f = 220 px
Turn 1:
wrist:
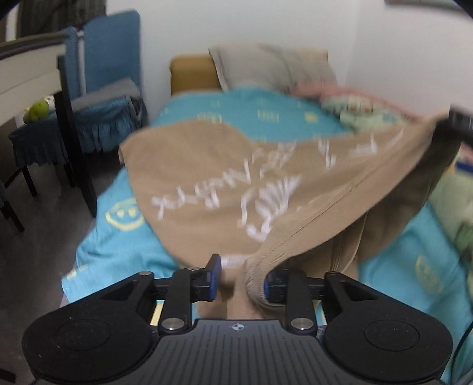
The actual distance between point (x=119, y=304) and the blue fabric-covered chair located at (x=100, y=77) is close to 1404mm.
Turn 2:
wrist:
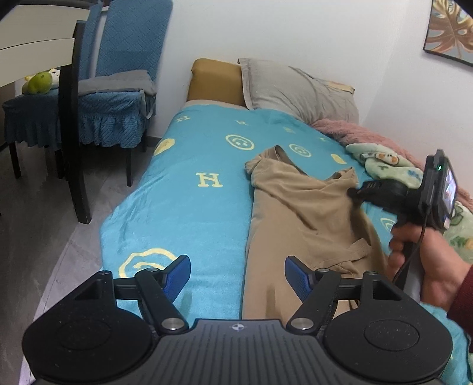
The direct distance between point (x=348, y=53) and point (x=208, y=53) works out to 818mm.
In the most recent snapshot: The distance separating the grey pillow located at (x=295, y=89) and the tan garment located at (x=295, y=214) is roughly 832mm.
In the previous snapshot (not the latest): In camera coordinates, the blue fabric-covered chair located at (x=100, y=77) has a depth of 941mm.
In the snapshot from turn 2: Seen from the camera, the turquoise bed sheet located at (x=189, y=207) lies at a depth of 328mm.
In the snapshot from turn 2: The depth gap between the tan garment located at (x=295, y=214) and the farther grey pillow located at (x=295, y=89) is 586mm.
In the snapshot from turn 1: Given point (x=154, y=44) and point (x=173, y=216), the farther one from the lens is point (x=154, y=44).
